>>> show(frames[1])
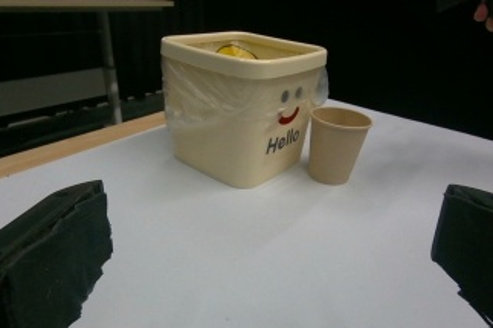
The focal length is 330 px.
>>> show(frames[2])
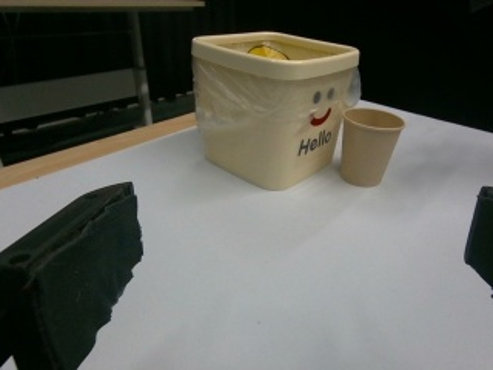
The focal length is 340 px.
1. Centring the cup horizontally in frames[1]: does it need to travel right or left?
left
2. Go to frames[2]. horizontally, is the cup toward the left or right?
right
